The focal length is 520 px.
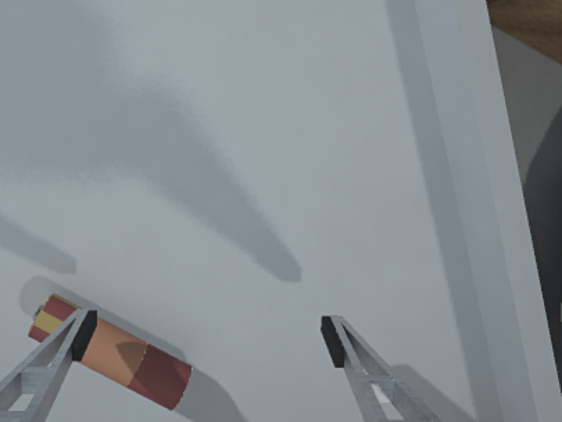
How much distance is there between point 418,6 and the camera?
5.86 inches

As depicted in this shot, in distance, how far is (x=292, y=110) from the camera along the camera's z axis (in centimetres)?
15.5

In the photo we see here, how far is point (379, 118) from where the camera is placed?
0.520 feet

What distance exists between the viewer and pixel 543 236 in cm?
17.8

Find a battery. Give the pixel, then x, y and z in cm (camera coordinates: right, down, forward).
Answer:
(120, 356), at (-4.9, 4.3, 15.6)

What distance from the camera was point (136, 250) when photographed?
0.161 m

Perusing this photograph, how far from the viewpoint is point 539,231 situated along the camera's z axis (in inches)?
6.97

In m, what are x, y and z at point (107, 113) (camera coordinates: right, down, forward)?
(-0.052, -0.029, 0.149)

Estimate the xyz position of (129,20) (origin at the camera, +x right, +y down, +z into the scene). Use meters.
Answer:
(-0.044, -0.056, 0.142)

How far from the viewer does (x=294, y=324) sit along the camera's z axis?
17.4cm

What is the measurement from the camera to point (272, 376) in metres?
0.178

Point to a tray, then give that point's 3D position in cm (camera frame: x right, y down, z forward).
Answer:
(121, 146), at (-4.9, -2.0, 15.2)
